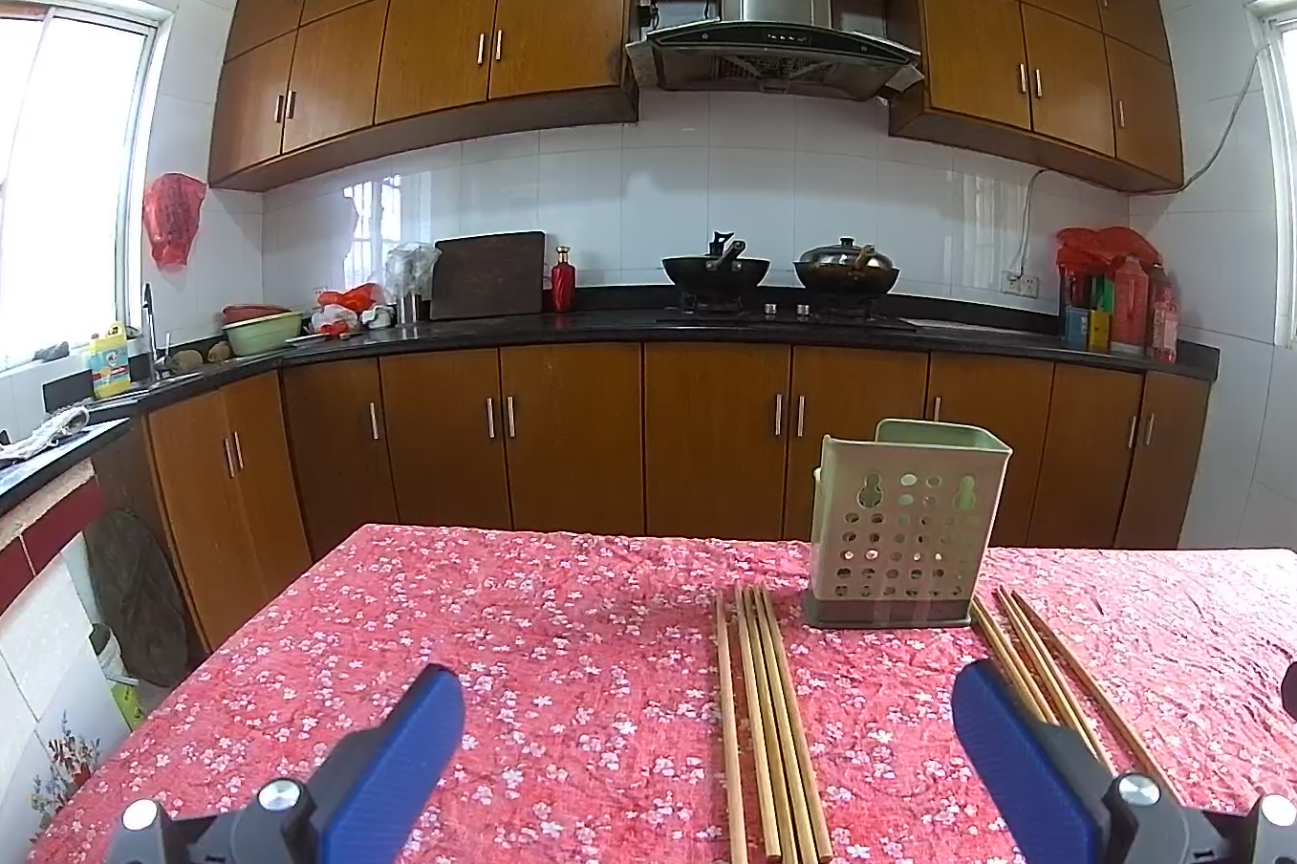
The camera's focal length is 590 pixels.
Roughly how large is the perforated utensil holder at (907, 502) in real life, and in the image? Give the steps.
Physical size ≈ 15.4 cm
Opposite edges: (901, 626), (916, 420)
Apparent size = √((916 − 901)² + (626 − 420)²) = 207 px
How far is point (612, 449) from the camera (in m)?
1.53
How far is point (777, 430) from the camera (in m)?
1.52
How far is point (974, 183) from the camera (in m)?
1.78
